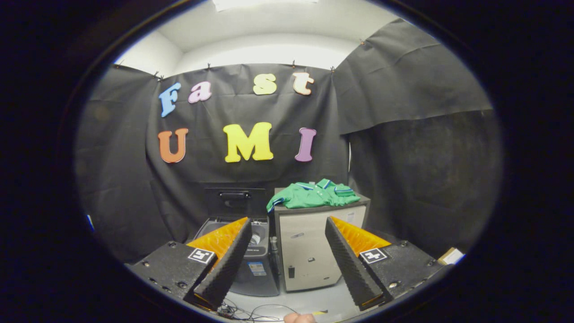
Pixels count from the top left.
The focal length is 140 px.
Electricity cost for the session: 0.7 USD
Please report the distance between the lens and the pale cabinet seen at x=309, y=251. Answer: 0.580 meters or so.
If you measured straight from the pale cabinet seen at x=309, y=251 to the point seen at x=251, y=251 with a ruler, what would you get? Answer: roughly 0.300 meters
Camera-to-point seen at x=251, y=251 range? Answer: Its depth is about 0.596 meters.
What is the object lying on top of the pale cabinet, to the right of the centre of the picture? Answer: It is a crumpled green cloth that resembles a garment.
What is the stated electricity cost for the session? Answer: The stated electricity cost for the session is 0.7 USD.
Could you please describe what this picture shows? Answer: The picture is a fisheye view of a space hung with black fabric, with colourful letters on the back curtain, a pale cabinet with a cloth on top, a dark container with a raised lid, and two gripper fingers in the foreground.
